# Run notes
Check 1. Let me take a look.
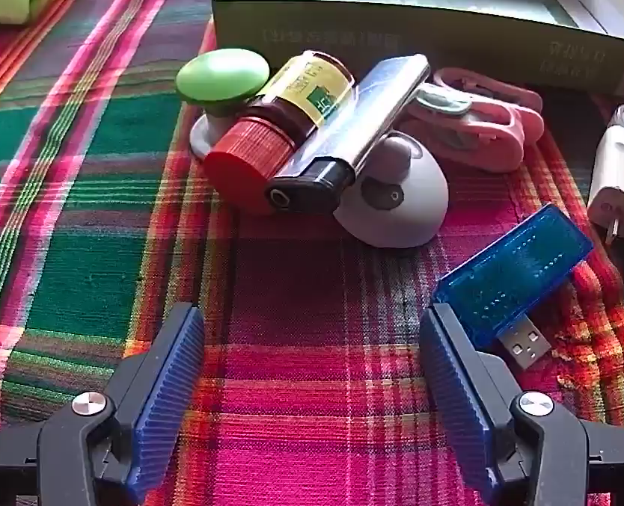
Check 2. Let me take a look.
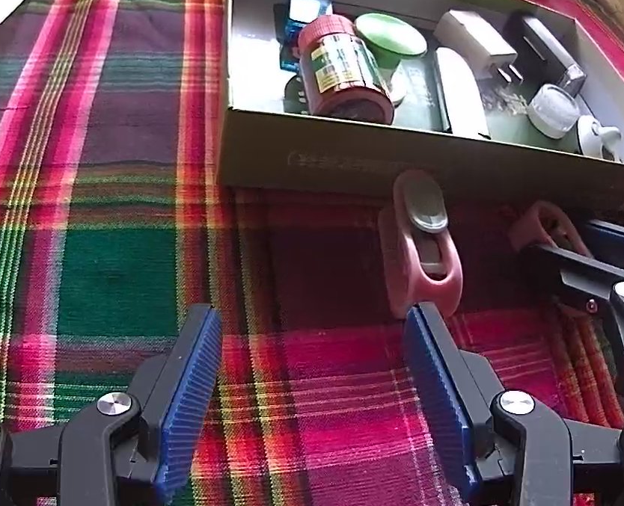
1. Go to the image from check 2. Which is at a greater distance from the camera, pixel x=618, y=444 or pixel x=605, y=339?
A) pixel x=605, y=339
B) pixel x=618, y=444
A
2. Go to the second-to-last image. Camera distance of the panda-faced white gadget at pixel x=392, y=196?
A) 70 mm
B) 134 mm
B
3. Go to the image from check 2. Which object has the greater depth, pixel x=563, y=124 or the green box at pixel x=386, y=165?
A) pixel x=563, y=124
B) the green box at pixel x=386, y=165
A
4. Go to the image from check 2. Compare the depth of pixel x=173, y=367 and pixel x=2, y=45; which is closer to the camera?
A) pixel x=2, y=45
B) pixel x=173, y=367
B
